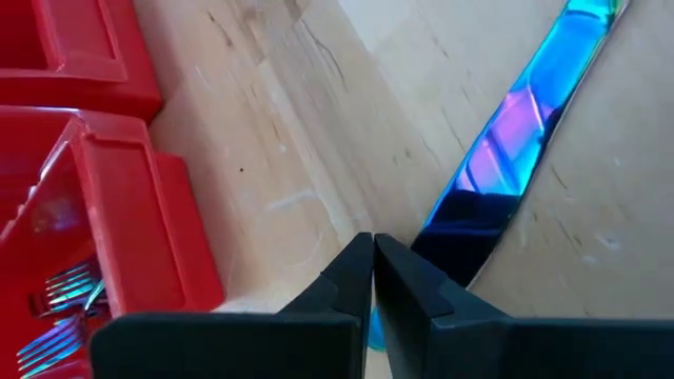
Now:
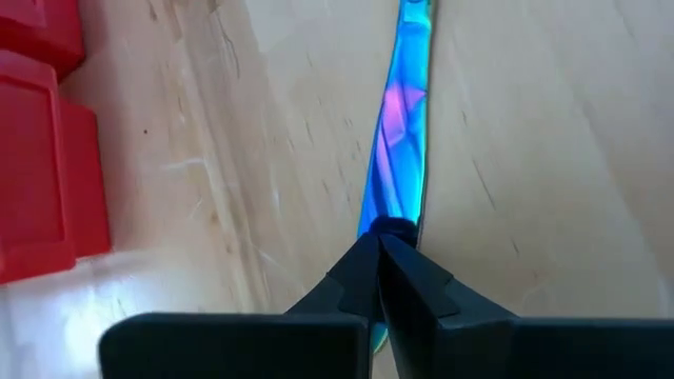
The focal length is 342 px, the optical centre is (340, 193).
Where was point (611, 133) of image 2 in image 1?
out of view
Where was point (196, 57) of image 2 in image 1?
[286, 75]
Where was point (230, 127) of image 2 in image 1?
[343, 148]
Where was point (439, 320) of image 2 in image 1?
on the gripper
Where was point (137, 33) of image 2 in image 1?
[214, 65]
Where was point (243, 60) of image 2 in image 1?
[347, 65]
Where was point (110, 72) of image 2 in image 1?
[191, 113]
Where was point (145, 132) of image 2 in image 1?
[242, 170]
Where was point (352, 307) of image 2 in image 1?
on the gripper
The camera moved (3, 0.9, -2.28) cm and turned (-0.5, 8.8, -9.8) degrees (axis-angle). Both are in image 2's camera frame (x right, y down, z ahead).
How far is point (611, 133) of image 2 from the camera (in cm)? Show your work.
Same point in image 1: out of view, so can't triangulate
Estimated depth ≈ 8.3 cm
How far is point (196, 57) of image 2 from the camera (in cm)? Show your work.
Same point in image 1: (286, 75)
Lens distortion: small
Corrected for the turn = (286, 75) rotated by (0.5, -8.8, 9.8) degrees = (253, 55)
Shift in x = 253 - 196 = 57 px
Pixels from centre = 253 - 340 = -87 px
Depth = (focal length × move right - pixels from centre × move ahead) / shift = (342 × 3 - (-87) × (-2.28)) / 57 = (1026 - 198.36) / 57 = 827.64 / 57 = 14.5 cm
